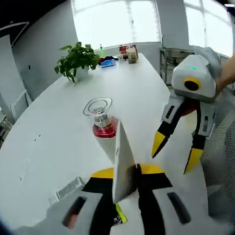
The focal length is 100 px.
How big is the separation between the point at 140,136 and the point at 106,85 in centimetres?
42.7

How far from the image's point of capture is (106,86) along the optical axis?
58.9 cm

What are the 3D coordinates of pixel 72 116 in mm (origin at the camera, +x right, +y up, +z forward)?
(-200, 3, 426)

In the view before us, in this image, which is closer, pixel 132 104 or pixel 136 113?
pixel 136 113

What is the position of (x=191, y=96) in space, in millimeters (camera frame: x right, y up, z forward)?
(122, 35, 138)

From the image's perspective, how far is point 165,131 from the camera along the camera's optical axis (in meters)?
0.17

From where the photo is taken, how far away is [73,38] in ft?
5.40

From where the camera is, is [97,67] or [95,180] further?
[97,67]

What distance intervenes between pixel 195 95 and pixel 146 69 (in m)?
0.68

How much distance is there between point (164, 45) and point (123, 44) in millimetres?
869

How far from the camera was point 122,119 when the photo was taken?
352 mm

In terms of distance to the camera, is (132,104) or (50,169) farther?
(132,104)

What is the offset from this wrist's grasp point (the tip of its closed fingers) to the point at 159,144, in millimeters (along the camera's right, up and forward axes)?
(68, 3, 42)

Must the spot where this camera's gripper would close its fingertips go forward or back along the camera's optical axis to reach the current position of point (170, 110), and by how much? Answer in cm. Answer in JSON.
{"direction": "forward", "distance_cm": 4.6}

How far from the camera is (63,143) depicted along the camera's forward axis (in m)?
0.32

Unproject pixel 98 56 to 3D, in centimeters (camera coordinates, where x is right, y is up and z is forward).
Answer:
(-18.0, 55.9, 81.6)

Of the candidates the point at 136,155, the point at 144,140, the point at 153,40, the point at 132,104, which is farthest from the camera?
the point at 153,40

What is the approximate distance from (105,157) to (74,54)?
73.0 centimetres

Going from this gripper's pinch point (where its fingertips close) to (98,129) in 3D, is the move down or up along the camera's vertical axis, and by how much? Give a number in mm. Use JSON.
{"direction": "up", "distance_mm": 33}

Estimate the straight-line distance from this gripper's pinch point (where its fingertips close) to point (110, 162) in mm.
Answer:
137

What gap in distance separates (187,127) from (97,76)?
73.8 cm

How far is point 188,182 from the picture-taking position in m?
0.16

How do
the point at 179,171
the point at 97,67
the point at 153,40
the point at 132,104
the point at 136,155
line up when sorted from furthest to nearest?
1. the point at 153,40
2. the point at 97,67
3. the point at 132,104
4. the point at 136,155
5. the point at 179,171

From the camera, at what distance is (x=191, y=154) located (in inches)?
4.90

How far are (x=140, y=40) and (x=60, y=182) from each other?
94.00 inches

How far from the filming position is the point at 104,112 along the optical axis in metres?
0.13

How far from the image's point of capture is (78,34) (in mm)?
1625
